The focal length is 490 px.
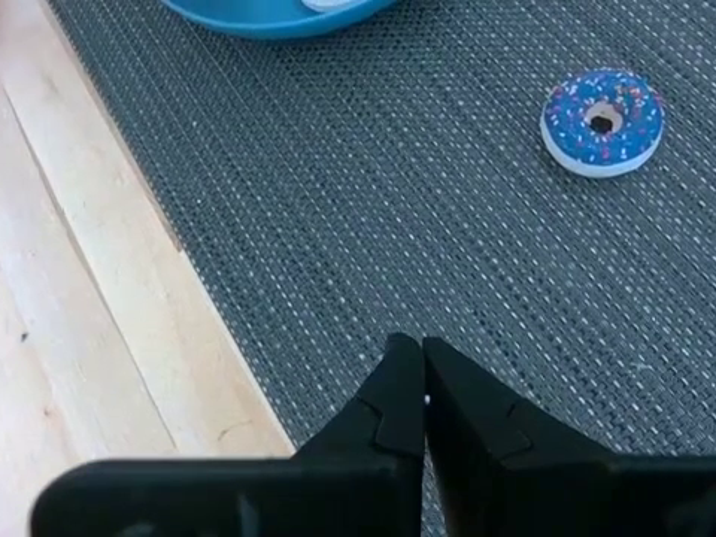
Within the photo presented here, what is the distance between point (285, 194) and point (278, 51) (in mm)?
86

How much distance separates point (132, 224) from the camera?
254 mm

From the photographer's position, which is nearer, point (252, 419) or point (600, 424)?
point (600, 424)

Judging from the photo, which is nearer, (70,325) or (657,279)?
(657,279)

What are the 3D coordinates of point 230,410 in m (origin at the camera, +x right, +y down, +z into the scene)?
(-0.056, 0.063, 0.218)

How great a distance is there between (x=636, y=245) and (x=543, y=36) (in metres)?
0.114

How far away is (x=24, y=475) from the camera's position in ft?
0.750

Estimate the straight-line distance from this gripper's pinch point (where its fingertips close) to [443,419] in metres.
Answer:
0.027

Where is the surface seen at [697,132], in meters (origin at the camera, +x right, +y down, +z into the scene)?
(0.151, -0.061, 0.210)

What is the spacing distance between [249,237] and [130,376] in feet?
0.281

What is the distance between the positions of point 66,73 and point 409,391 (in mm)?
309

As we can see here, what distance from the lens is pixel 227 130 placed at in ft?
0.843

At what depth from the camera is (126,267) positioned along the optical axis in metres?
0.247

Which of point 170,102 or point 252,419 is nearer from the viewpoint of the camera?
point 252,419

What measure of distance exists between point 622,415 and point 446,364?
13.8 cm

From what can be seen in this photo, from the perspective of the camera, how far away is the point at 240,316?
8.97 inches

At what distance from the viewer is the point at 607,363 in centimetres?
19.3

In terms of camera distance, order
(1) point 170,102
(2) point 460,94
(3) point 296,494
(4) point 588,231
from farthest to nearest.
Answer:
(1) point 170,102 → (2) point 460,94 → (4) point 588,231 → (3) point 296,494

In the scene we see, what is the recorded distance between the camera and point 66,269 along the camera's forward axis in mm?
254

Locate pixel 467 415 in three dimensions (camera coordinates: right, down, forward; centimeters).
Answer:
(1.6, 2.1, 6.9)

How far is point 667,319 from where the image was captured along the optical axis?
0.192 meters

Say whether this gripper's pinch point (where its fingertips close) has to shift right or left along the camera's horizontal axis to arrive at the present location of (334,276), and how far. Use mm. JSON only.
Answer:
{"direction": "left", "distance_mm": 25}

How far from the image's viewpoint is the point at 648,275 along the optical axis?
198 mm

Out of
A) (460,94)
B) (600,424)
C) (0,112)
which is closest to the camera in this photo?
(600,424)

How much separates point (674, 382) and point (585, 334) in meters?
0.038

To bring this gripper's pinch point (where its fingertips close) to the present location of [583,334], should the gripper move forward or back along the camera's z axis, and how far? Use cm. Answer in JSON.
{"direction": "forward", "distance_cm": 8.9}

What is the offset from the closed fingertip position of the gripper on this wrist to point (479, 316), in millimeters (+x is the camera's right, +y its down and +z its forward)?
(37, 1, 99)
